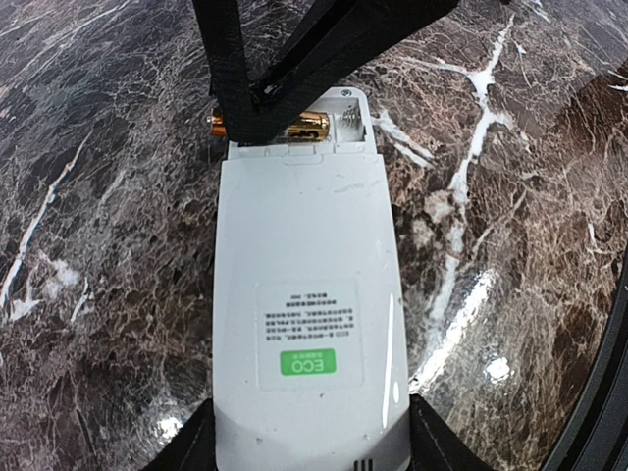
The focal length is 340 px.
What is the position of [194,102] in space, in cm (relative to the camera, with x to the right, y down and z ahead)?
(-5.0, -6.0, 13.8)

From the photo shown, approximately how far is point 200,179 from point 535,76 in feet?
0.626

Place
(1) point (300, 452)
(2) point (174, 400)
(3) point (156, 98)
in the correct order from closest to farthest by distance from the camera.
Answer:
(1) point (300, 452) → (2) point (174, 400) → (3) point (156, 98)

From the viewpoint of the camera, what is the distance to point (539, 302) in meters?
0.107

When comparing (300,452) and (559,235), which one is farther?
(559,235)

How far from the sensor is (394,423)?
3.11 inches

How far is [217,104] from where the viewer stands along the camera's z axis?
137mm

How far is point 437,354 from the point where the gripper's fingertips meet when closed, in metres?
0.045

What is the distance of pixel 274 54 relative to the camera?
0.485ft

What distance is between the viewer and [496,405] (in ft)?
0.313

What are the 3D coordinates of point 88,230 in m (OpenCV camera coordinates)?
(-0.088, -0.003, 0.118)

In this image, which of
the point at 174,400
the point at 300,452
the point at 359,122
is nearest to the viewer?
the point at 300,452

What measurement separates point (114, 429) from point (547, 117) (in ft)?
0.789

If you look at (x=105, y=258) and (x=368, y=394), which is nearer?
(x=368, y=394)

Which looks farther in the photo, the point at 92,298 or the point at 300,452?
the point at 92,298

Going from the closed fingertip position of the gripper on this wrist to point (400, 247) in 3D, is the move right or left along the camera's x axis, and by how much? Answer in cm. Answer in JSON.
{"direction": "right", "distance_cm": 3.1}

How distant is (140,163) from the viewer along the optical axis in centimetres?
12.7

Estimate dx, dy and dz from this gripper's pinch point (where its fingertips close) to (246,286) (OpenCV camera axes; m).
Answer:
(-0.019, -0.040, 0.001)

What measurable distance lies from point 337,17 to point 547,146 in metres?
0.120

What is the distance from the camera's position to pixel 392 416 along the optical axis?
8.0 centimetres

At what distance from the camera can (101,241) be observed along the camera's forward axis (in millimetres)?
116

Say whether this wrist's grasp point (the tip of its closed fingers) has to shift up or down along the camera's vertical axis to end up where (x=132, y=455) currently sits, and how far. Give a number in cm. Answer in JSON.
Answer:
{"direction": "down", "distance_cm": 2.2}

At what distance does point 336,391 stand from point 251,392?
2.3 centimetres

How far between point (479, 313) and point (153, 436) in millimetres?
121

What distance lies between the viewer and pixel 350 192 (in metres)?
0.103

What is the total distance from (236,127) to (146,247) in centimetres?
5.5

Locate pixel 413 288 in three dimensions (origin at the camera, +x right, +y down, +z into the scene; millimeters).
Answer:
(37, 18, 110)
